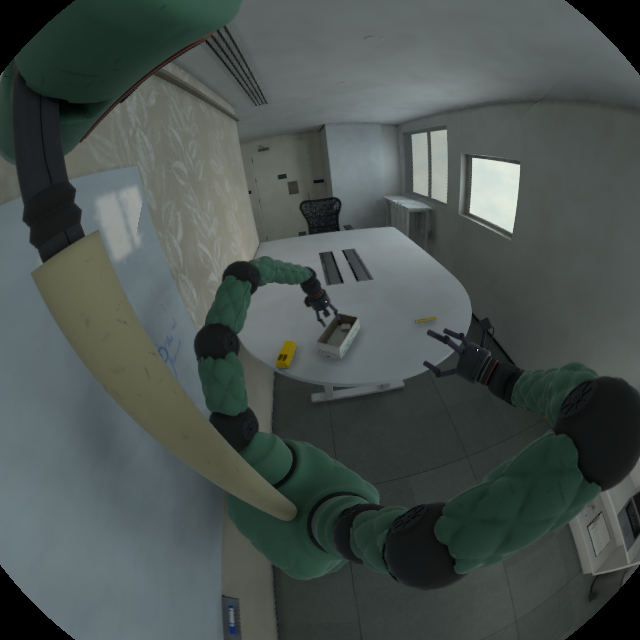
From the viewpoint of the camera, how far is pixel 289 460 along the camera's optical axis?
1.734 feet

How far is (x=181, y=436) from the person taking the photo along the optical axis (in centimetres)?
15.8

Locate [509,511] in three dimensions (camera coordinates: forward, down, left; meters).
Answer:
(0.100, 0.143, -0.141)

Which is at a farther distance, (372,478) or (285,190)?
(285,190)

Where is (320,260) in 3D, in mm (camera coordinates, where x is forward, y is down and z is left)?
(1890, -472, -4)

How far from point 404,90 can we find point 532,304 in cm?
232.0

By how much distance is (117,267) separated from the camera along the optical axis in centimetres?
48.1

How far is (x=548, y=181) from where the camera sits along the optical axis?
3.585 ft

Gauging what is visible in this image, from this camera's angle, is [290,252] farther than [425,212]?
No

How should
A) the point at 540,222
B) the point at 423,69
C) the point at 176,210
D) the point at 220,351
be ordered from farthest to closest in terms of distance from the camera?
1. the point at 540,222
2. the point at 423,69
3. the point at 176,210
4. the point at 220,351

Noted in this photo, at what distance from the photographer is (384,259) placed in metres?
1.791

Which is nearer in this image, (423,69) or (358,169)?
(423,69)

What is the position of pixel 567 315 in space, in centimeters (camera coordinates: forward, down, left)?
(122.4, -3.6, -198.8)

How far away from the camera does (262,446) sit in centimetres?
47.8

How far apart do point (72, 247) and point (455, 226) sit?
3.504 metres

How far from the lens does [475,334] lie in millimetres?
2454

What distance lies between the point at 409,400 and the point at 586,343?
1.626 metres

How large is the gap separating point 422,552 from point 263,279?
0.644 m

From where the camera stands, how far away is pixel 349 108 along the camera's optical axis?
7.320 feet

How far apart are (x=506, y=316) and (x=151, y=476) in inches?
116.55

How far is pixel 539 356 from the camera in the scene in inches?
62.52

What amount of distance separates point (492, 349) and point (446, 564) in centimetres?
279.2

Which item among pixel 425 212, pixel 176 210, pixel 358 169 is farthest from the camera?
pixel 358 169
